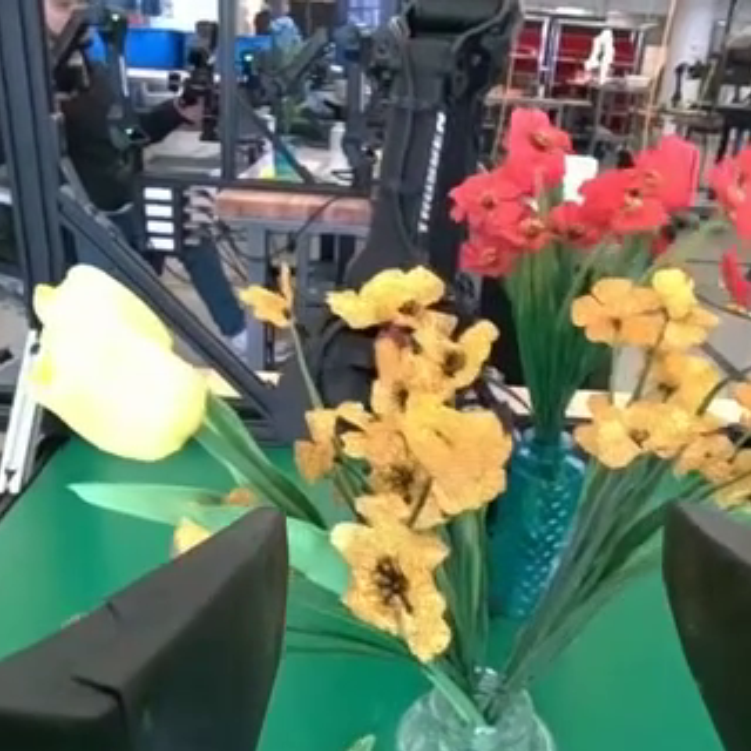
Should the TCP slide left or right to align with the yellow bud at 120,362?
left

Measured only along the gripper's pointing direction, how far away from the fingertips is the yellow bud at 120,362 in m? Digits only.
0.105

